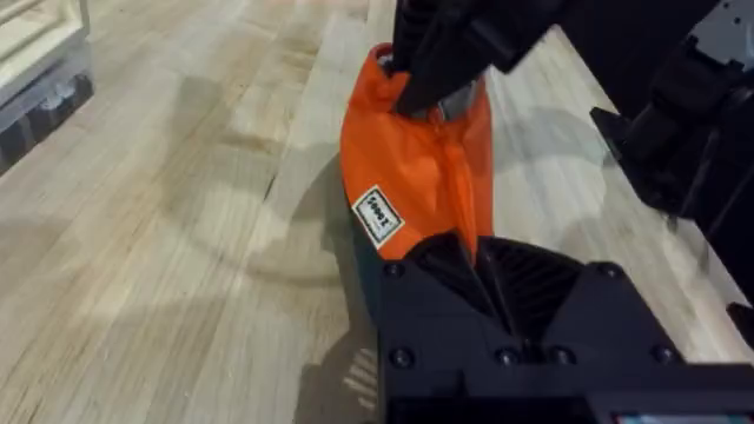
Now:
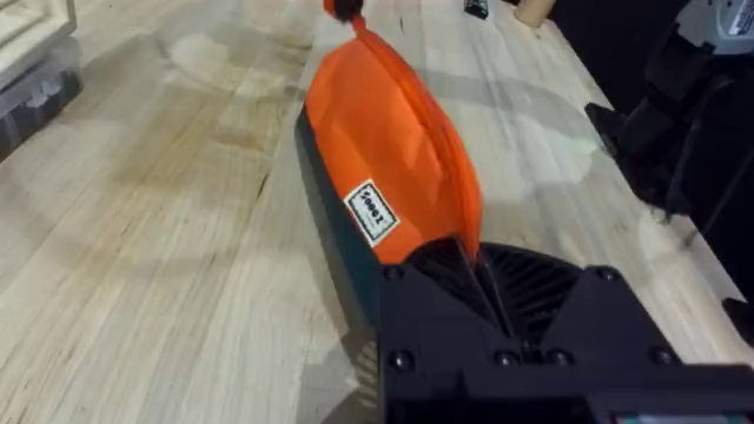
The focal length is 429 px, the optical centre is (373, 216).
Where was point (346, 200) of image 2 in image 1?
[354, 206]
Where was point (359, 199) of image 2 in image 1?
[366, 204]
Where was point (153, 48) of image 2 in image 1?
[164, 52]
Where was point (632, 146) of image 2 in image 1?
[636, 151]
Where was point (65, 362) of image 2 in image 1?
[77, 357]
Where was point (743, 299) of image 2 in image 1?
[748, 304]
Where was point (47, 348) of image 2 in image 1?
[60, 344]
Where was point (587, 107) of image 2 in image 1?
[592, 112]
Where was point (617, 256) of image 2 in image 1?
[621, 260]
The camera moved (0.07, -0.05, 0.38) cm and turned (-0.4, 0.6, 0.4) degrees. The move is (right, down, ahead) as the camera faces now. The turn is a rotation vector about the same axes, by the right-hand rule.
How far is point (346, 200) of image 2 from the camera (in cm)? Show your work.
Match in image 1: (354, 206)
Lens distortion: small
With the camera's turn undone = (354, 206) rotated by (0.4, -0.6, -0.4) degrees = (349, 203)
Disparity in x = 349 − 346 = 3 px, too small to triangulate
Depth by eye ≈ 22.3 cm
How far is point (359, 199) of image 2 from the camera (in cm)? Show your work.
Match in image 1: (366, 204)
Lens distortion: small
With the camera's turn undone = (366, 204) rotated by (0.4, -0.6, -0.4) degrees = (361, 201)
Disparity in x = 361 − 359 = 2 px, too small to triangulate
Depth by eye ≈ 21.9 cm
